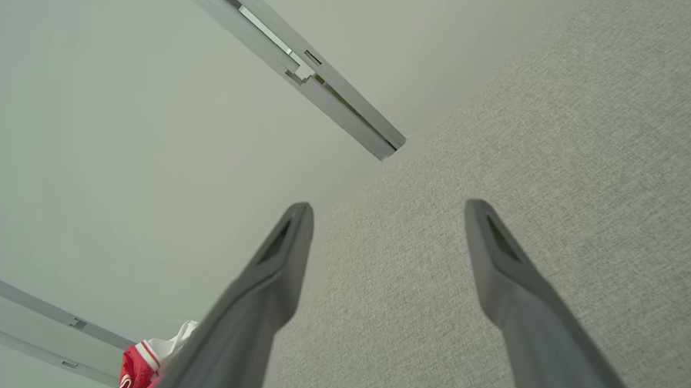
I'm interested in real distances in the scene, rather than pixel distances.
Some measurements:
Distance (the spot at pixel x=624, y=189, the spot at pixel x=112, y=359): 139.0 cm
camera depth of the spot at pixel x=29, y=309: 112.0 cm
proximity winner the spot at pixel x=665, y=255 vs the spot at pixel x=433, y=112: the spot at pixel x=665, y=255
